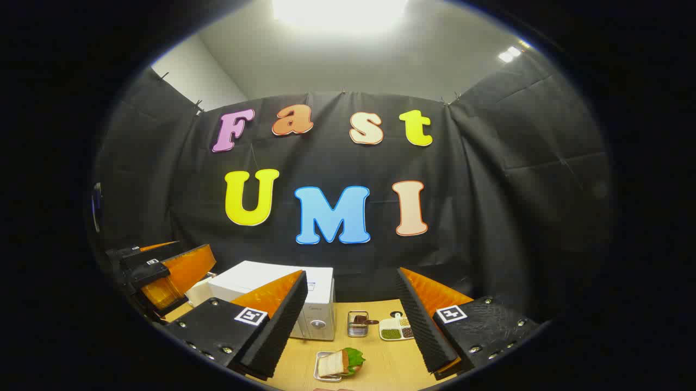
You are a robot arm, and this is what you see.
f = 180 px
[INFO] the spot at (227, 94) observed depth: 134.2 centimetres
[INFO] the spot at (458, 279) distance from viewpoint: 70.9 centimetres
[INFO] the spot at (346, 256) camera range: 76.5 centimetres
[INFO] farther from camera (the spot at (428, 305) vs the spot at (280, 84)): The spot at (280, 84)
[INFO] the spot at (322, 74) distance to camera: 150.6 centimetres
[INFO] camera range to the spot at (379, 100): 89.1 centimetres
